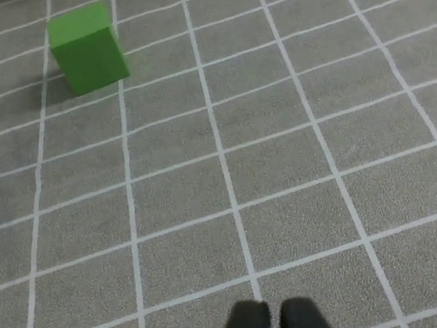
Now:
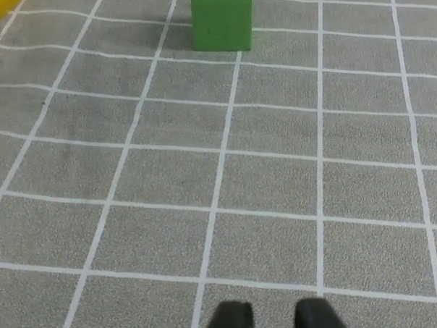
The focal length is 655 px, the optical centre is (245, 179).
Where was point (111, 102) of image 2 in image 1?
[10, 178]
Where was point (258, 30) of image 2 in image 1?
[132, 52]
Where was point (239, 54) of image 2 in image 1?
[120, 83]
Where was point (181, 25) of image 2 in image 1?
[57, 77]
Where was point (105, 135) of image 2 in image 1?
[13, 212]
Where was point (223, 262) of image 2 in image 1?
[157, 288]
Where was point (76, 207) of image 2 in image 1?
[3, 292]
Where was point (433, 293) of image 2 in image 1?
[356, 237]
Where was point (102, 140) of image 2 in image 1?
[11, 218]
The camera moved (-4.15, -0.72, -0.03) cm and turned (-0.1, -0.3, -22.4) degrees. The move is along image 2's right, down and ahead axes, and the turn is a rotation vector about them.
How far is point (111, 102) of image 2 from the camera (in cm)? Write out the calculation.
Same point in image 1: (10, 178)
Lens distortion: small
Without the rotation = (10, 178) rotated by (0.1, 0.3, 22.4) degrees = (32, 88)
Shift in x = 32 − 111 = -79 px
Pixels from centre = 32 − 245 = -213 px
Depth = (focal length × move right − pixels from centre × move ahead) ÷ shift = (655 × (-4.15) − (-213) × (-0.03)) ÷ (-79) = (-2718.25 − 6.39) ÷ (-79) = -2724.64 ÷ (-79) = 34.5 cm
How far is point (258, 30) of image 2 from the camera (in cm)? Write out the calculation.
Same point in image 1: (132, 52)
Lens distortion: small
Without the rotation = (132, 52) rotated by (0.1, 0.3, 22.4) degrees = (193, 18)
Shift in x = 193 − 258 = -65 px
Pixels from centre = 193 − 245 = -52 px
Depth = (focal length × move right − pixels from centre × move ahead) ÷ shift = (655 × (-4.15) − (-52) × (-0.03)) ÷ (-65) = (-2718.25 − 1.56) ÷ (-65) = -2719.81 ÷ (-65) = 41.8 cm
